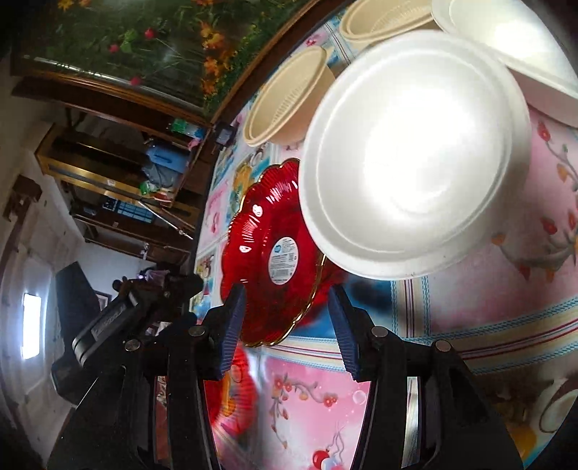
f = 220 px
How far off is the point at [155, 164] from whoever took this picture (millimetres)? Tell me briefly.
Looking through the camera, the point at [155, 164] is about 1531 mm away.
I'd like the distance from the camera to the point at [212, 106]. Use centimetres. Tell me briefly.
The point at [212, 106] appears at a camera distance of 119.0 cm.
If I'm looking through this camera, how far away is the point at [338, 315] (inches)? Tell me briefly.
The camera is separated from the point at [338, 315] by 3.8 in.
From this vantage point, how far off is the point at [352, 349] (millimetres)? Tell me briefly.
From where the picture was taken, the point at [352, 349] is about 74 mm away.
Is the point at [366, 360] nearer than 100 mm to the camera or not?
Yes
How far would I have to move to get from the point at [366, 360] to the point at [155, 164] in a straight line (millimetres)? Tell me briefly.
The point at [366, 360] and the point at [155, 164] are 1935 mm apart.
